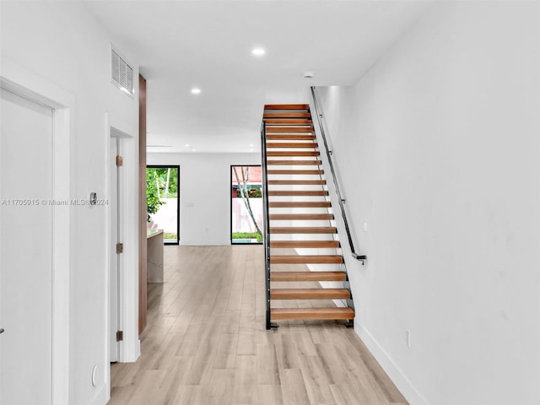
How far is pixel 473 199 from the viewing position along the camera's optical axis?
1916mm

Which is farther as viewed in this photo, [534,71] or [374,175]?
[374,175]

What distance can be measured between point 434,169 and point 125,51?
246 centimetres

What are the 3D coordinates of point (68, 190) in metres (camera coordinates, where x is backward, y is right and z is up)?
(-2.10, -1.09, 0.07)

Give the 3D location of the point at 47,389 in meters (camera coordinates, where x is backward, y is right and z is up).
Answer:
(-2.04, -1.17, -0.99)

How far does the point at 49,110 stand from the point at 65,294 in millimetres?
990

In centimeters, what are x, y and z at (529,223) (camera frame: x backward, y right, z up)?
(-154, 104, -8)

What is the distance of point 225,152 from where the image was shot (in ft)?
35.4

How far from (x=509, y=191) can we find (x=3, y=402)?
237 cm

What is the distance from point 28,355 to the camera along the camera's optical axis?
6.13 feet

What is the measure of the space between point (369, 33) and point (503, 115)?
1424mm

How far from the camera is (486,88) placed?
1.83m

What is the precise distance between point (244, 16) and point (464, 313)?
220 centimetres

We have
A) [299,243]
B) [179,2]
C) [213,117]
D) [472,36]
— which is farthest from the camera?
[213,117]

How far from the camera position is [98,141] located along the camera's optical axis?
2537 mm

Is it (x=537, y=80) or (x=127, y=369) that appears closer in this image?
(x=537, y=80)

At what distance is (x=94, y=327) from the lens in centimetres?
251

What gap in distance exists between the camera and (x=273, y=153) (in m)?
6.48

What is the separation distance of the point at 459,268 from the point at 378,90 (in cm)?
187

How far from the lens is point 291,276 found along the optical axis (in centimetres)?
443

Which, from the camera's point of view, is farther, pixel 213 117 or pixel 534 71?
pixel 213 117

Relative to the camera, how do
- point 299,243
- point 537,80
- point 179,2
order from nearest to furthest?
point 537,80 → point 179,2 → point 299,243

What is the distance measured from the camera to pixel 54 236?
81.7 inches
